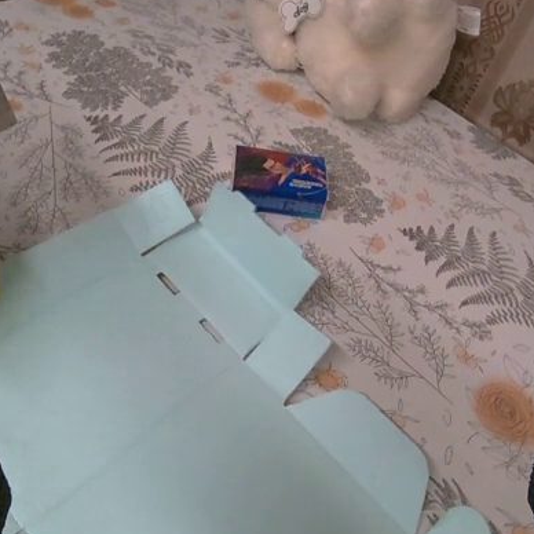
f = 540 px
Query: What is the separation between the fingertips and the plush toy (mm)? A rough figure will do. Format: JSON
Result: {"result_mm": 435}
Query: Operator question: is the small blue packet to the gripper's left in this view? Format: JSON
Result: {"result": false}
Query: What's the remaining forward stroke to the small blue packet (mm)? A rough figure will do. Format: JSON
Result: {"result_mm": 340}
